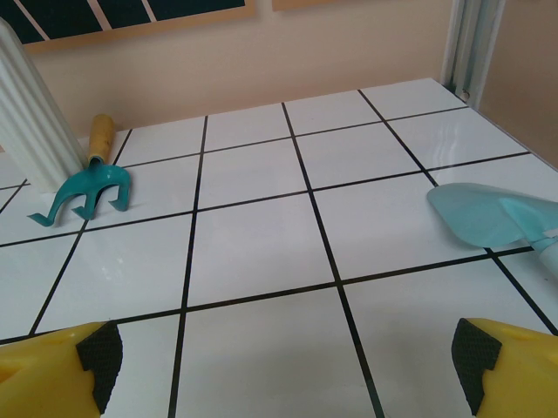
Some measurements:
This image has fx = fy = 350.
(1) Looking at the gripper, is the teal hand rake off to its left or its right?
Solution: left
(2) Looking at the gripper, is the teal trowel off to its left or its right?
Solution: right
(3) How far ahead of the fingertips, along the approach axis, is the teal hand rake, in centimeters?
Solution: about 24.5 centimetres
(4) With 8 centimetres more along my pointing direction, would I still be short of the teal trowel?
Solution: yes
